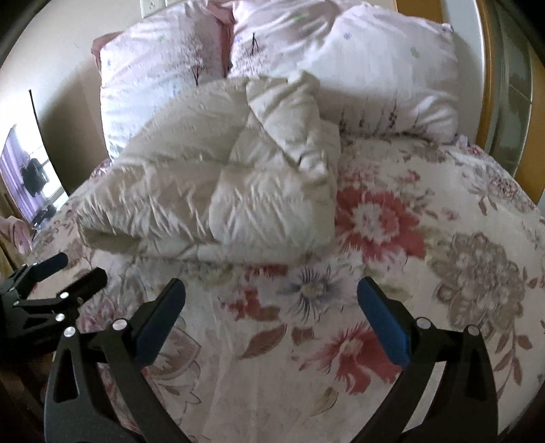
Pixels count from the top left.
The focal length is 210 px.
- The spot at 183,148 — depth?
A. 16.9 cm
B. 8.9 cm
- A
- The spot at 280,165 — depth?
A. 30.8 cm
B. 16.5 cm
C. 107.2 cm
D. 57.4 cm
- B
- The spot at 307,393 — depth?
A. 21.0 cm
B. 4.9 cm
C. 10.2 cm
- C
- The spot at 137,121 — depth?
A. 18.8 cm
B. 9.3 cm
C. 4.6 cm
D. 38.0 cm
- D
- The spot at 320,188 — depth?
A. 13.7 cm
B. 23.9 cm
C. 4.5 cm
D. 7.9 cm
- A
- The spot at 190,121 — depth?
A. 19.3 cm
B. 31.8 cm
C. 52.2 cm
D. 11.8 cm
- A
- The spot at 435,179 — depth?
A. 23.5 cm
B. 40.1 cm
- A
